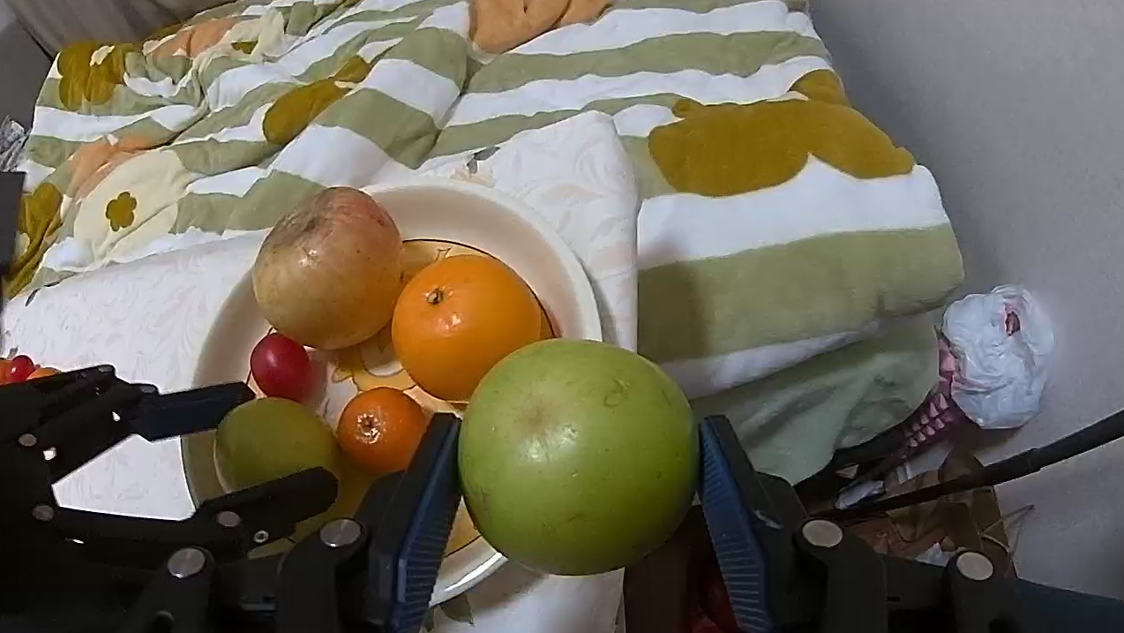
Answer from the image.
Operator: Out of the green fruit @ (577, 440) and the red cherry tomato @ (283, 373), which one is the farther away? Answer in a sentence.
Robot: For the green fruit @ (577, 440) versus the red cherry tomato @ (283, 373), the deeper object is the red cherry tomato.
